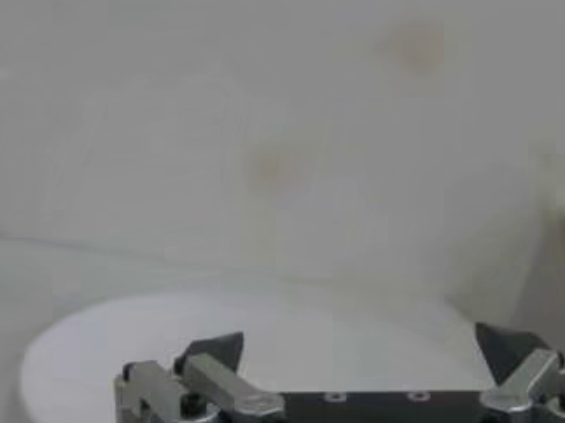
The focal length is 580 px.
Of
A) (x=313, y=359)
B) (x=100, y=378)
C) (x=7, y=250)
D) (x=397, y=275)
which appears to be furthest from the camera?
(x=397, y=275)

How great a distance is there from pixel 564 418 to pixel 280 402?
7.4 centimetres

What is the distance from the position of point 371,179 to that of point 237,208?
17.6 centimetres

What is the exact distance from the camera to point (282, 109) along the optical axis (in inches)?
28.27

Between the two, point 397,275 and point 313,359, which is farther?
point 397,275

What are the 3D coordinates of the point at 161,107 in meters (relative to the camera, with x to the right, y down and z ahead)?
(-0.143, -0.125, 0.707)

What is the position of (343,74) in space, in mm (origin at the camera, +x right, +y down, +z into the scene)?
(78, -172, 718)

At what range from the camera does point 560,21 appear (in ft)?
2.41

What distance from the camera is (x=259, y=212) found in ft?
2.41

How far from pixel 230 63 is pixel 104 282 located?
0.29 m

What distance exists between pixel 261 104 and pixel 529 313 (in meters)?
0.47

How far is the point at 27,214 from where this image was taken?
71.4cm

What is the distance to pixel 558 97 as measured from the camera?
748 millimetres

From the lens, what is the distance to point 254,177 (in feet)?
2.38

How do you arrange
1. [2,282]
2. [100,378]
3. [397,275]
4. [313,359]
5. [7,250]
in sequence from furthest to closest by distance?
[397,275] → [7,250] → [2,282] → [313,359] → [100,378]

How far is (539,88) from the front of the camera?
2.440 ft

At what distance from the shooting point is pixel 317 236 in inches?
29.32

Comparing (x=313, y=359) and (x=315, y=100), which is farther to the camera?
(x=315, y=100)

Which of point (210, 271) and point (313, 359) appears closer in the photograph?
point (313, 359)

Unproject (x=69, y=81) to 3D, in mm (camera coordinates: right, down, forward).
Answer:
(-249, -153, 700)

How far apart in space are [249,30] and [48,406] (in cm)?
50.9

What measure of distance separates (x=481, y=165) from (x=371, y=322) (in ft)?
1.05

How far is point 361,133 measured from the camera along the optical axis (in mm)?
730
